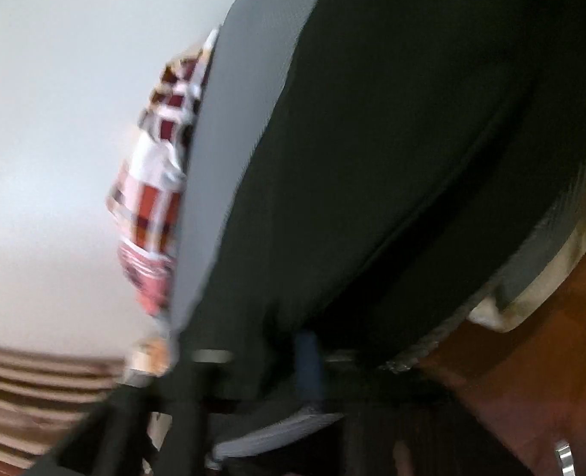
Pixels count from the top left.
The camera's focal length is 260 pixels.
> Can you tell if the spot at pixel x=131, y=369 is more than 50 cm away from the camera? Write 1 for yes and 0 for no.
1
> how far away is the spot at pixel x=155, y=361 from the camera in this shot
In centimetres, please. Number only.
93.8
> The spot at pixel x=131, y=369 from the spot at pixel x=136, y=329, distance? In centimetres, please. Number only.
20.8
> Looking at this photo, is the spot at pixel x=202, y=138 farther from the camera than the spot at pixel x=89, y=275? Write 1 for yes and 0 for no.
0
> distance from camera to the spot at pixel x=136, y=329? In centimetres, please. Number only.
105.6
